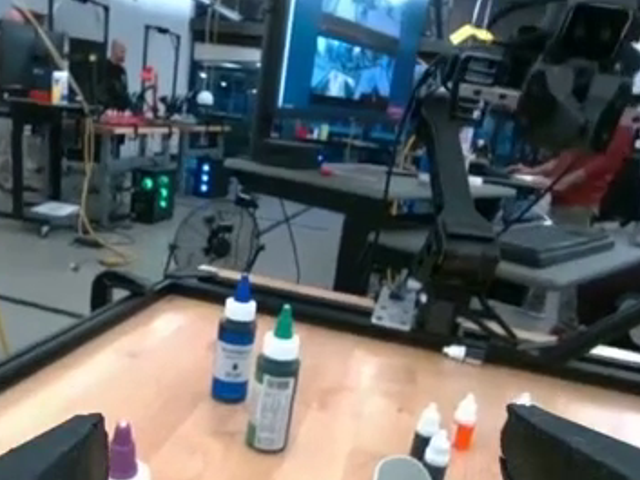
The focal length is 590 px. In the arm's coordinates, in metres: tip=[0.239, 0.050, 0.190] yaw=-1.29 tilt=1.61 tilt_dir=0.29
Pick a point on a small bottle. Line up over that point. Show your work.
Small bottle: at (238, 317)
Where the gripper would land: below the picture
Gap right in the picture ≈ -0.007 m
Gap up in the picture ≈ 0.377 m
Picture right, in the arm's axes = (cos(yaw), sin(yaw)) = (cos(-1.29), sin(-1.29)) = (0.277, -0.961)
Picture up, in the arm's axes = (-sin(yaw), cos(yaw)) = (0.961, 0.277)
Move = gap right × picture right + gap up × picture up = -0.007 × (0.277, -0.961) + 0.377 × (0.961, 0.277) = (0.360, 0.111) m
Target = tip + move = (0.239, 0.050) + (0.360, 0.111) = (0.599, 0.161) m
Distance to move = √(0.360² + 0.111²) = 0.377 m
Lined up before moving (within 0.02 m)? 0.377 ≥ 0.02, so no
